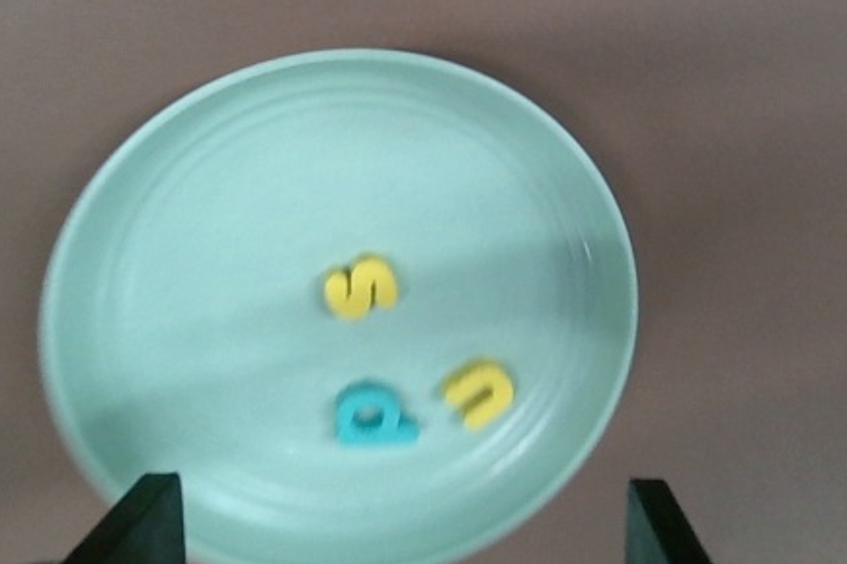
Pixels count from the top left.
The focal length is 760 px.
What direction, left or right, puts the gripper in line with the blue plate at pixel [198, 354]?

Left

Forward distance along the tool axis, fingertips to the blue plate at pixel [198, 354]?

105mm

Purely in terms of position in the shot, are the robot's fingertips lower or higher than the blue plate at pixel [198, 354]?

Lower

